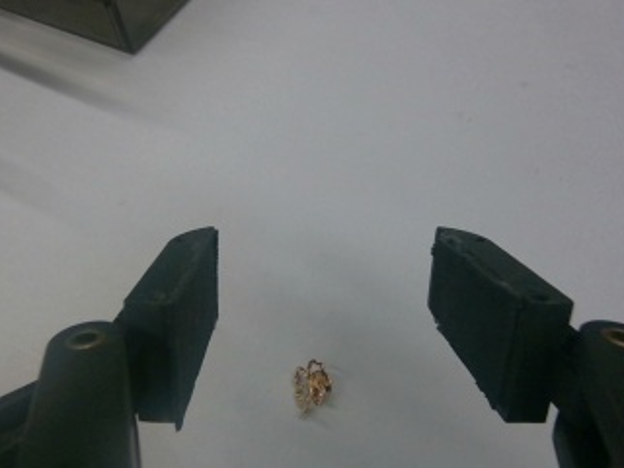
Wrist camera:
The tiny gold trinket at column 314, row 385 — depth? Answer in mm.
About 159 mm.

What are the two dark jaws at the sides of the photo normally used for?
gripping and picking up objects

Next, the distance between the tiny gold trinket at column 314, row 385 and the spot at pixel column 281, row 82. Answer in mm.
That's roughly 178 mm.

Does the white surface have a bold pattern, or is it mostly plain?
mostly plain

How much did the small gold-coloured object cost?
The photo doesn't show what it cost, so I can't tell.

